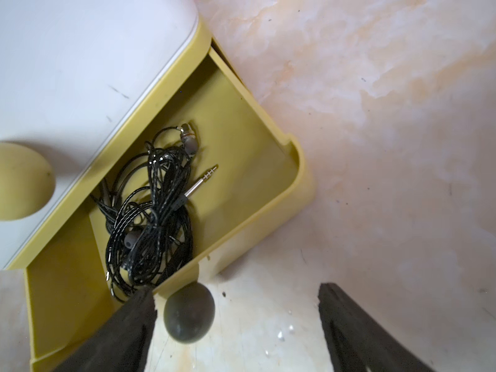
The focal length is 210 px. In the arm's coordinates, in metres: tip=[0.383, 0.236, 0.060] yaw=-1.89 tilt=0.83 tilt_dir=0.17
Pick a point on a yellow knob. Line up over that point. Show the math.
Yellow knob: pixel (1, 179)
Spot straight below the gripper: (269, 283)
Offset right in the picture: about -0.063 m
Offset up in the picture: about 0.044 m
Picture right, in the arm's axes = (cos(yaw), sin(yaw)) = (cos(-1.89), sin(-1.89)) = (-0.314, -0.949)
Picture up, in the arm's axes = (-sin(yaw), cos(yaw)) = (0.949, -0.314)
Move = offset right * picture right + offset up * picture up = -0.063 * (-0.314, -0.949) + 0.044 * (0.949, -0.314) = (0.062, 0.046) m
New position = tip + move = (0.383, 0.236) + (0.062, 0.046) = (0.445, 0.282) m
Distance to move = sqrt(0.062^2 + 0.046^2) = 0.077 m
Lined up before the move (within 0.02 m)? 0.077 >= 0.02, so no
